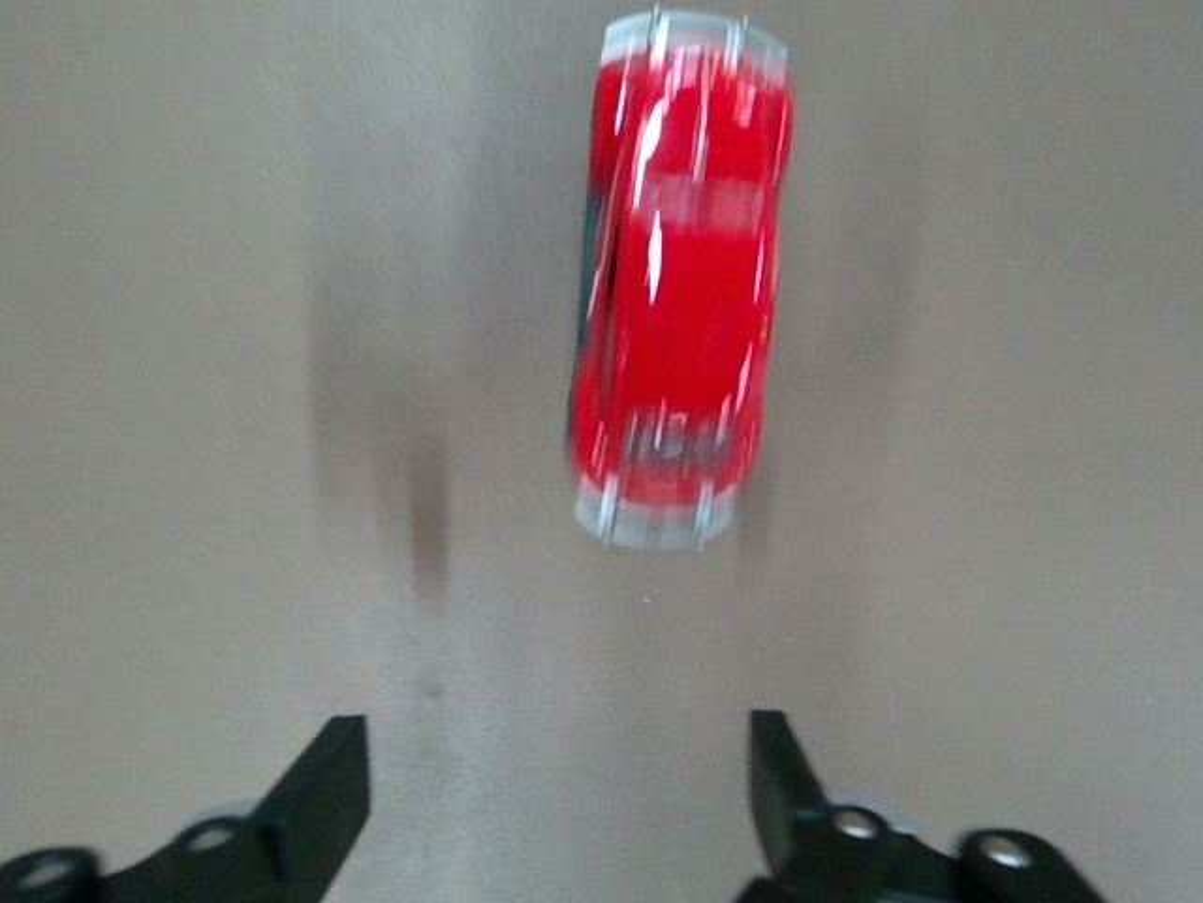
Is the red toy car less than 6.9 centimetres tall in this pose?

yes

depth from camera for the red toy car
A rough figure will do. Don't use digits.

fourteen centimetres

